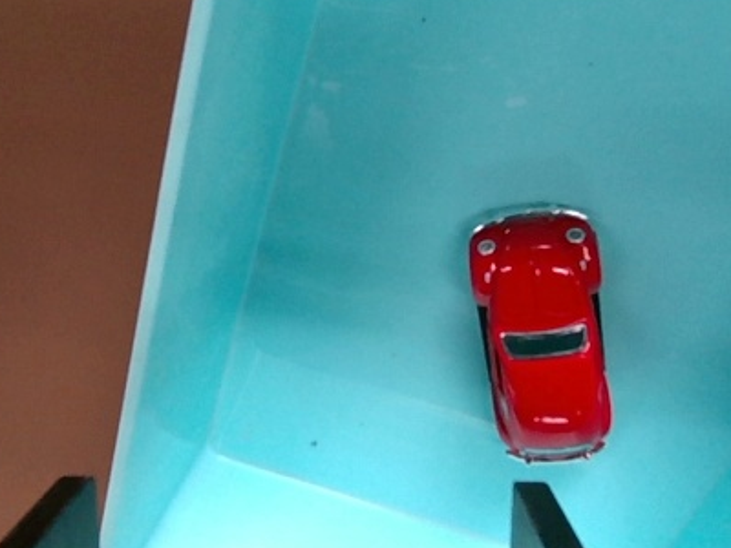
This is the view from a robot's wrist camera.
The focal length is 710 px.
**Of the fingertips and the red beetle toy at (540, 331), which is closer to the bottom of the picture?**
the fingertips

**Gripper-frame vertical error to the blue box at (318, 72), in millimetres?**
109 millimetres up

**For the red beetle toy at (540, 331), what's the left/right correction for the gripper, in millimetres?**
79 millimetres right

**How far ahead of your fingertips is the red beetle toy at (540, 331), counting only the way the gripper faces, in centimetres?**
9.9 centimetres

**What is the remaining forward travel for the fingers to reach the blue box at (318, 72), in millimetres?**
114 millimetres

